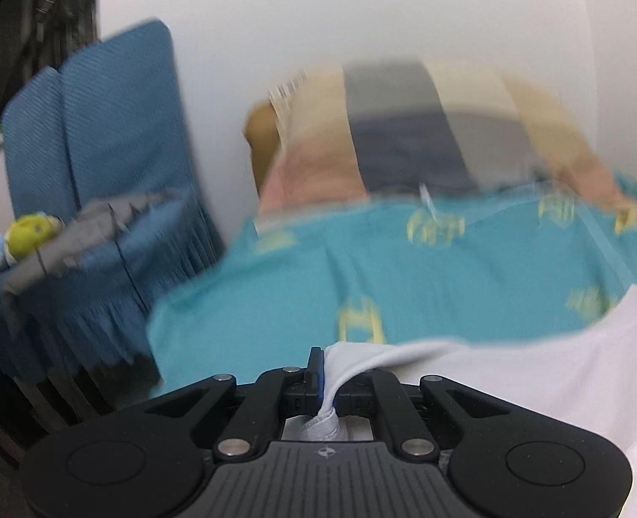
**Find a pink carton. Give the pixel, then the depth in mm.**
I can't tell, because I don't see any pink carton.

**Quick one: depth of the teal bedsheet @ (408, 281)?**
240 mm

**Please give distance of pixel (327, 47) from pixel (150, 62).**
449 mm

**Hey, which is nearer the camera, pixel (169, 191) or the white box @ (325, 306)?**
This image doesn't seem to have a white box in it.

